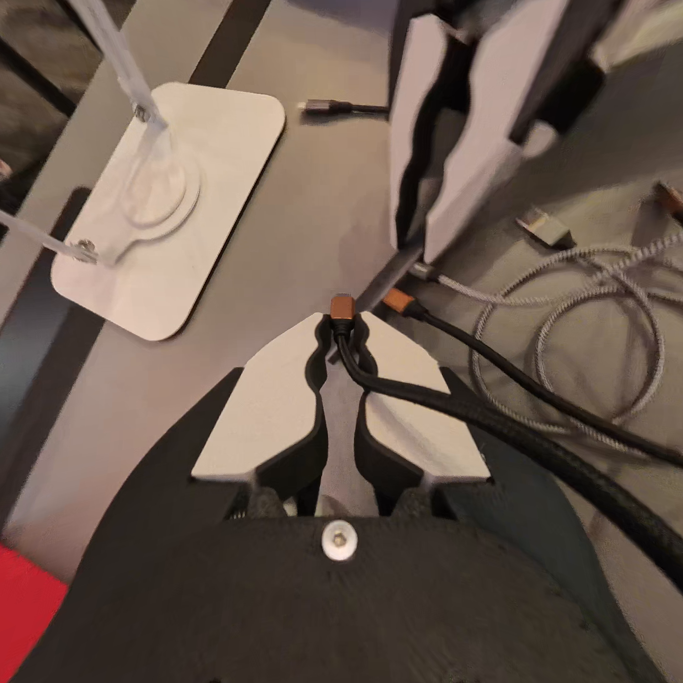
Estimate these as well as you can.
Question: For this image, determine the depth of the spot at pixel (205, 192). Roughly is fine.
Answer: around 24 cm

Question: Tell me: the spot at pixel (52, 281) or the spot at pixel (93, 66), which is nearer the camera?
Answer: the spot at pixel (52, 281)

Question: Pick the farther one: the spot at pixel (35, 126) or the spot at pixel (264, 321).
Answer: the spot at pixel (35, 126)

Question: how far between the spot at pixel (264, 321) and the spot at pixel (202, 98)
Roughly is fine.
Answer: around 23 cm

